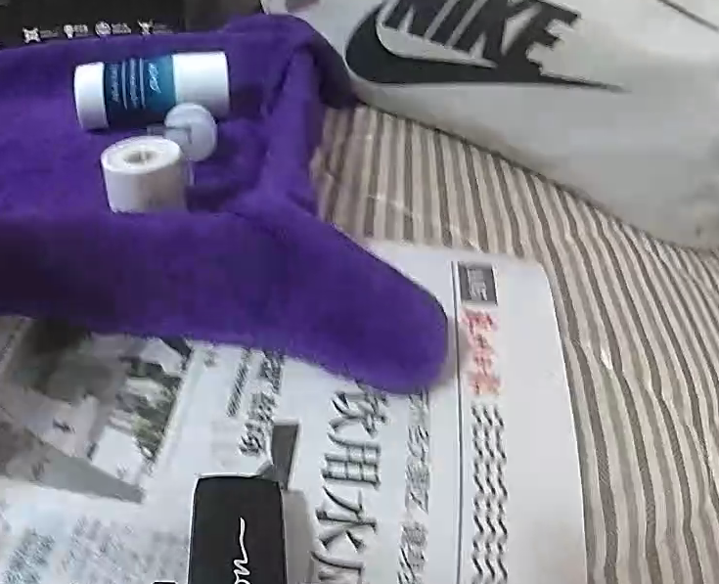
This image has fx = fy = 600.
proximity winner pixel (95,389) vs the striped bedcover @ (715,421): pixel (95,389)
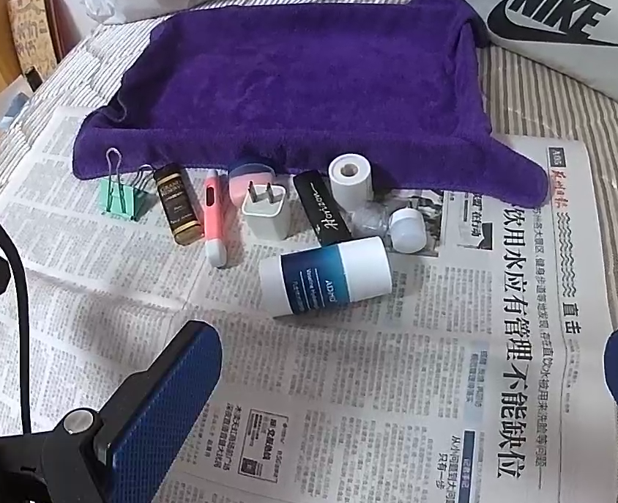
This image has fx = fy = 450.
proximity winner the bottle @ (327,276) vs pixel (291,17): the bottle @ (327,276)
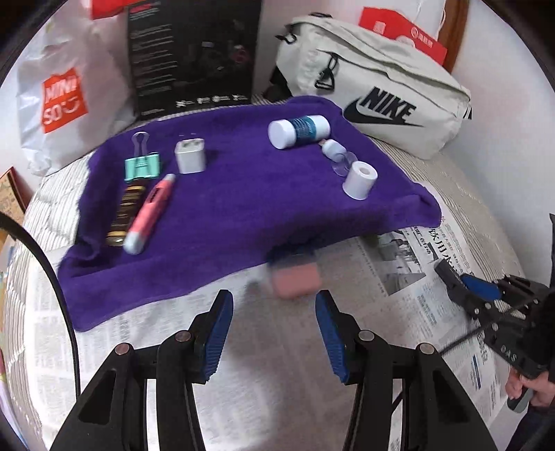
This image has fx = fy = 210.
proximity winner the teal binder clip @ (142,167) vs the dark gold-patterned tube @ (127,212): the dark gold-patterned tube
